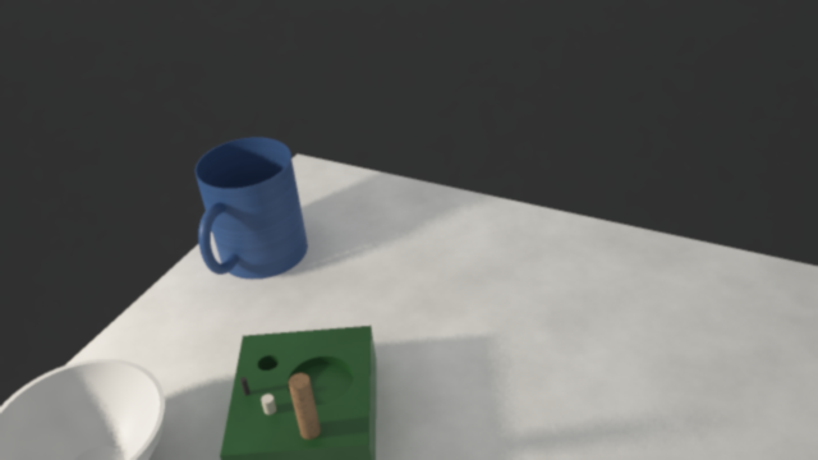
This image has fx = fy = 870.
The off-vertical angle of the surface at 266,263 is 1°.
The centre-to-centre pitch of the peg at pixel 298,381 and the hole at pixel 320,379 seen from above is 0.047 m.
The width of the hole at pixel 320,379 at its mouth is 0.048 m.
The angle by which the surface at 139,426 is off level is 46°.
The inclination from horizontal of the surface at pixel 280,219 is 90°.
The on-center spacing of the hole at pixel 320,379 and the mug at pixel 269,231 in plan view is 0.223 m.
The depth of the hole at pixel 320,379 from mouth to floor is 0.009 m.
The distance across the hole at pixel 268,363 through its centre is 0.016 m.
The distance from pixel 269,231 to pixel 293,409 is 0.203 m.
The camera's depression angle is 36°.
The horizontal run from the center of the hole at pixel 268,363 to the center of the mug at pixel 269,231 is 0.192 m.
